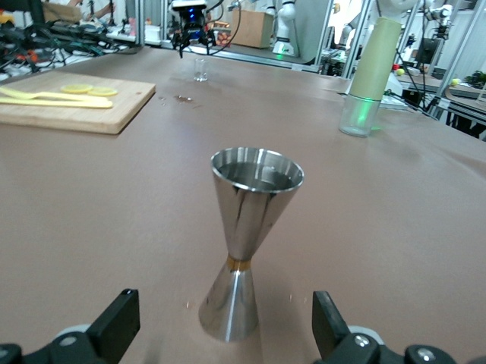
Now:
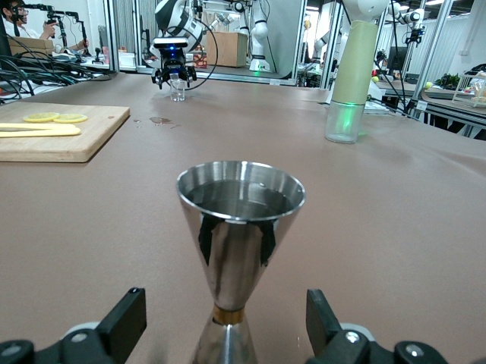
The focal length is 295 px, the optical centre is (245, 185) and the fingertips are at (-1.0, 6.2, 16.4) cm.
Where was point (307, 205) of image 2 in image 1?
[314, 192]
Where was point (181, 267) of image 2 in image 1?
[199, 231]
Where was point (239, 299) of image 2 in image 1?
[247, 252]
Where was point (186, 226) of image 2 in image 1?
[213, 194]
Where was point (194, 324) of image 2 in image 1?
[209, 274]
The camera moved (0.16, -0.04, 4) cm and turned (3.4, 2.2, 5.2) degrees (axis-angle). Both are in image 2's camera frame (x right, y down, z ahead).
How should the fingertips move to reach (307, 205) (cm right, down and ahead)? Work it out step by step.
Match in image 1: (314, 192)
Lens distortion: small
With the camera's turn undone = (314, 192) rotated by (-3.4, -2.2, -5.2) degrees = (303, 204)
Disparity in x = 303 - 307 = -4 px, too small to triangulate
Estimated depth ≈ 35.3 cm
Right of the camera = (x - centre x) × depth / focal length = (307 - 245) × 35.3 / 295 = 7.4 cm
Down from the camera = (y - centre y) × depth / focal length = (205 - 185) × 35.3 / 295 = 2.4 cm
From the fingertips = (right, down, depth) - fingertips = (7.4, 2.4, 35.3) - (-1.0, 6.2, 16.4) = (8.4, -3.8, 18.9) cm
Would closing now pinch that exact spot? no
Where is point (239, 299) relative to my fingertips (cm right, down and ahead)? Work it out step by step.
Match in image 1: (247, 252)
Lens distortion: small
With the camera's turn undone = (247, 252) rotated by (-3.4, -2.2, -5.2) degrees = (243, 271)
Disparity in y = 271 - 299 = -28 px
Pixels from centre = 271 - 185 = 86 px
Depth = (focal length × move down - pixels from centre × move ahead) / disparity = (295 × (-0.04) - 86 × 4) / (-28) = (-11.8 - 344) / (-28) = -355.8 / (-28) = 12.7 cm
Right of the camera = (x - centre x) × depth / focal length = (239 - 245) × 12.7 / 295 = -0.3 cm
Down from the camera = (y - centre y) × depth / focal length = (299 - 185) × 12.7 / 295 = 4.9 cm
From the fingertips = (right, down, depth) - fingertips = (-0.3, 4.9, 12.7) - (-1.0, 6.2, 16.4) = (0.7, -1.3, -3.7) cm
Would closing now pinch that exact spot? maybe
